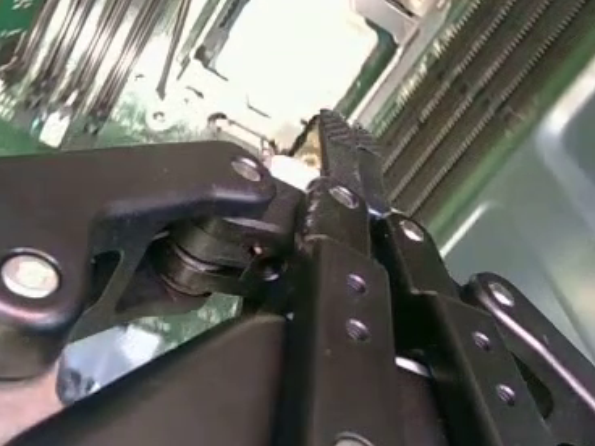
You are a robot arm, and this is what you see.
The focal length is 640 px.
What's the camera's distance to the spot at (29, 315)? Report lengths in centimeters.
6.5 cm or so.
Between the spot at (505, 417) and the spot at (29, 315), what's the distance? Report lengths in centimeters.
5.7 cm
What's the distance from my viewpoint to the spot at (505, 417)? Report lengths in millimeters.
Looks like 80 mm.
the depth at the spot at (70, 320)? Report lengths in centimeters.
Its depth is about 6.9 cm.
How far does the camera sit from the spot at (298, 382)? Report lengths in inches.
It's about 2.9 in away.
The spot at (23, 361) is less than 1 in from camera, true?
no
